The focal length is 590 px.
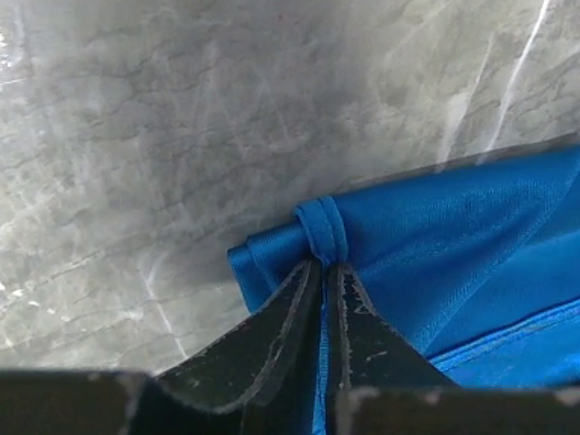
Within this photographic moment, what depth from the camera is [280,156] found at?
13.4 centimetres

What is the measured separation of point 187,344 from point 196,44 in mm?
84

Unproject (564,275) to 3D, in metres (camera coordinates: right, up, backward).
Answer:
(0.086, -0.018, -0.179)

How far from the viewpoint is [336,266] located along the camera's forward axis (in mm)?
137

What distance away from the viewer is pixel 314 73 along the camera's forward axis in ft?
0.40

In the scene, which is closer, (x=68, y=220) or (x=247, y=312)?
(x=68, y=220)

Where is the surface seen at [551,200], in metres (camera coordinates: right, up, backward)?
(0.069, 0.004, -0.151)

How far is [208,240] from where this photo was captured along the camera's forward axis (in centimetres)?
14.3

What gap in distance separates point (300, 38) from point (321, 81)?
0.01 meters

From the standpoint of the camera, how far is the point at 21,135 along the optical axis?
11.6 centimetres

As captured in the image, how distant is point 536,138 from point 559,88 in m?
0.01

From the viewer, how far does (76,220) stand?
13.1cm

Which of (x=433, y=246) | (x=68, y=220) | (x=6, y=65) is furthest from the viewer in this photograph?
(x=433, y=246)

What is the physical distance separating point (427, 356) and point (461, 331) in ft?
0.04

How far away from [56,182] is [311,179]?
0.05m

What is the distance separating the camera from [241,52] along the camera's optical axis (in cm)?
11.7

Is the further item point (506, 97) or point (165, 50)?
point (506, 97)

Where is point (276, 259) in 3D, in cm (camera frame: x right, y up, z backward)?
(-0.3, -1.0, -14.3)

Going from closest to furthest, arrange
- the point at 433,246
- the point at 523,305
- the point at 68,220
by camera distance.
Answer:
the point at 68,220 → the point at 433,246 → the point at 523,305

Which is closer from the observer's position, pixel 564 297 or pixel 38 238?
pixel 38 238

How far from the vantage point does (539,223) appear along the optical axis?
15.4 centimetres

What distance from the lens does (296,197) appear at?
0.14 meters
